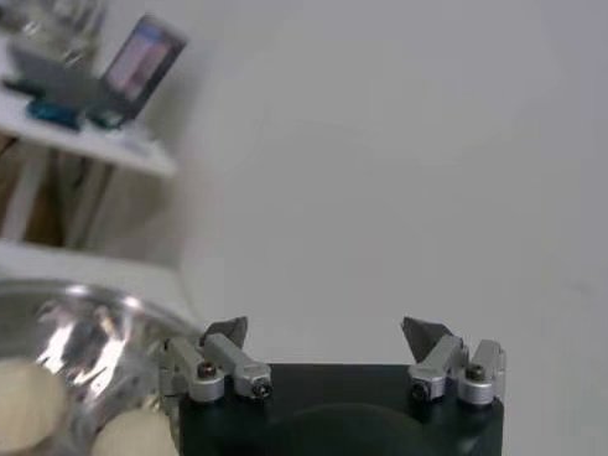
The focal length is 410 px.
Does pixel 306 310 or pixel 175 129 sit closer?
pixel 306 310

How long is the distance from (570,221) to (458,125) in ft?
0.57

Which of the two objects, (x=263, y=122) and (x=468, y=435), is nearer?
(x=468, y=435)

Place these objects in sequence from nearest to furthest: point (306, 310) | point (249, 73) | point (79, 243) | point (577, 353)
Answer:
point (577, 353) → point (306, 310) → point (249, 73) → point (79, 243)

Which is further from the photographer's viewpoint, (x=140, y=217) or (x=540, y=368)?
(x=140, y=217)

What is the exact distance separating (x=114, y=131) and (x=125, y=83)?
0.30 metres

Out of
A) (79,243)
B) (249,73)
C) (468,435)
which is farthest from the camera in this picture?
(79,243)

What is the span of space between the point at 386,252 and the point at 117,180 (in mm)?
1131

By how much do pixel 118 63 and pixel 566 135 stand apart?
3.462 ft

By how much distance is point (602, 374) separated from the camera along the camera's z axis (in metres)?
0.32

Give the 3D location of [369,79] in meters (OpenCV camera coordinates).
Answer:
(0.099, -0.224, 0.622)

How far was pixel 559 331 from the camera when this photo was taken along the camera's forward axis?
1.161ft

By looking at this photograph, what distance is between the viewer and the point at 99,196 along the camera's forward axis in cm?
144.7

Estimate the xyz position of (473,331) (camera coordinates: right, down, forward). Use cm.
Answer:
(17.4, 10.6, 41.8)

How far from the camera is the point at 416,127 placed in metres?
0.54

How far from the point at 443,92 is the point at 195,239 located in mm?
648

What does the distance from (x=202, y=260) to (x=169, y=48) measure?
537 millimetres

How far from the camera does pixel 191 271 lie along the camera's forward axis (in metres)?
0.90

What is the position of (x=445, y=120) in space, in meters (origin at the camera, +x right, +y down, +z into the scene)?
(0.174, -0.132, 0.504)

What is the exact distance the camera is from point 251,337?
2.358ft

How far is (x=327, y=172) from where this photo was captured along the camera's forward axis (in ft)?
2.14

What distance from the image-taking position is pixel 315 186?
671 millimetres

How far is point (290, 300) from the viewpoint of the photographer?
0.66m
